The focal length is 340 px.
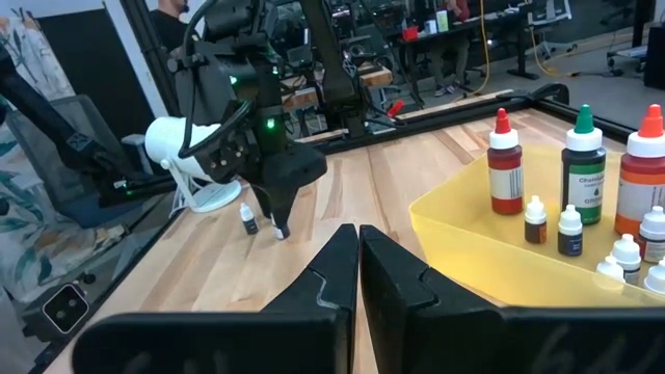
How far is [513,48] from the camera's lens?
4.47 meters

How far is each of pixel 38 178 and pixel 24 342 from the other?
248.1 centimetres

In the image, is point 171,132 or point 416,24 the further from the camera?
point 416,24

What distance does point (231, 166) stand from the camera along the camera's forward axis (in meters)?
0.38

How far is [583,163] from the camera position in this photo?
1.015 ft

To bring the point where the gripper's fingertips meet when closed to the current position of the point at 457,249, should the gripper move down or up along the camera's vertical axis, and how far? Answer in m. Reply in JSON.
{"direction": "down", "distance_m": 0.037}

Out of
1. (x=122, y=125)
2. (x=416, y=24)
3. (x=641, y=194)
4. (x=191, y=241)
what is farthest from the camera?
(x=416, y=24)

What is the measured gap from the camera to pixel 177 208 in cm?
68.1

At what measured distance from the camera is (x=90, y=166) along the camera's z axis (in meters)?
0.76

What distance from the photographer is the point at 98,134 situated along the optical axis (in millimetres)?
2083

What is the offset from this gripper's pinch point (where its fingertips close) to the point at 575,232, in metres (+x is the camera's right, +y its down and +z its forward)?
(0.206, 0.023, 0.188)

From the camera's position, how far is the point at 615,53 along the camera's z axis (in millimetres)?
3434

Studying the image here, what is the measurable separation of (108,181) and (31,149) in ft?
5.81

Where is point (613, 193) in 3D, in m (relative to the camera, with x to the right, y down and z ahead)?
(0.288, 0.008, 0.340)

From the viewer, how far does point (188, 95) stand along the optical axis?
0.34 metres

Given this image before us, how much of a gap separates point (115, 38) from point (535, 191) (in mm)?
3260

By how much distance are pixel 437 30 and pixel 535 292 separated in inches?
152.54

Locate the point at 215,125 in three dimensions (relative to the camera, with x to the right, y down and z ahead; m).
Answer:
(-0.127, -0.067, 0.372)

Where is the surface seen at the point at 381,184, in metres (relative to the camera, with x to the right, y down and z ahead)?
(0.082, -0.002, 0.545)

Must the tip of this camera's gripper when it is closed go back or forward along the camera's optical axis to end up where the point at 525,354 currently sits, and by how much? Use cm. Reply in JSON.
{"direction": "back", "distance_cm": 7.4}

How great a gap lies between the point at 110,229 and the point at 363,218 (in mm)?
2755

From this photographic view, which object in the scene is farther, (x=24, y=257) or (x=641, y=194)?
(x=24, y=257)

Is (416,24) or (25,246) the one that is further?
(416,24)

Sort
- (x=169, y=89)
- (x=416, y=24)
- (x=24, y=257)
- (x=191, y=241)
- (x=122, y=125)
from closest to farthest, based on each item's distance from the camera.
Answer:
(x=191, y=241), (x=169, y=89), (x=24, y=257), (x=122, y=125), (x=416, y=24)

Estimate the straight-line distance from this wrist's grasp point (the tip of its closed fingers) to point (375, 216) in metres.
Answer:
0.36

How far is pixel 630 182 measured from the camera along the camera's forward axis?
0.945ft

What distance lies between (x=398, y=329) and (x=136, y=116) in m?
3.26
